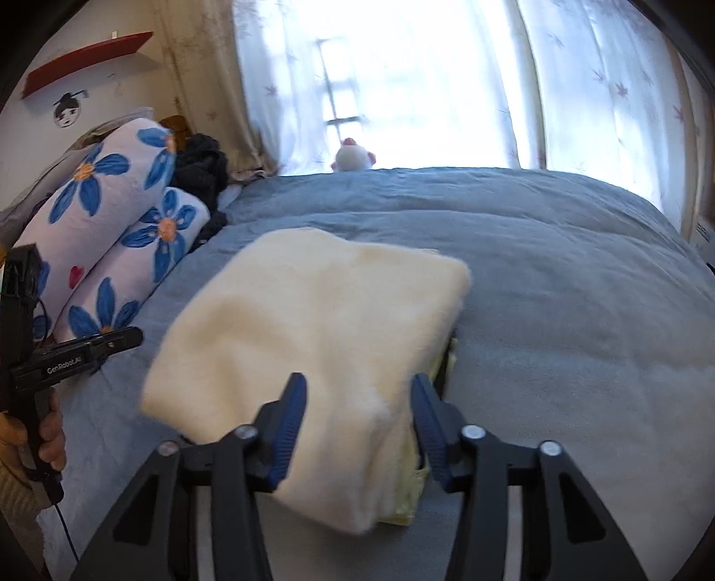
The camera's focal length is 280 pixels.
more distant: the yellow garment near <404, 505> or the folded cream fleece garment near <321, 322>:
the folded cream fleece garment
depth reading for point <168, 220>:
22.8 inches
point <551, 121> observed depth:
21.9 inches
point <519, 125> camera depth:
24.8 inches
point <208, 513> range from camera:
7.7 inches
point <133, 263> depth estimate:
19.2 inches
measured depth of point <317, 154>:
39.3 inches
point <292, 184> z-depth:
35.8 inches
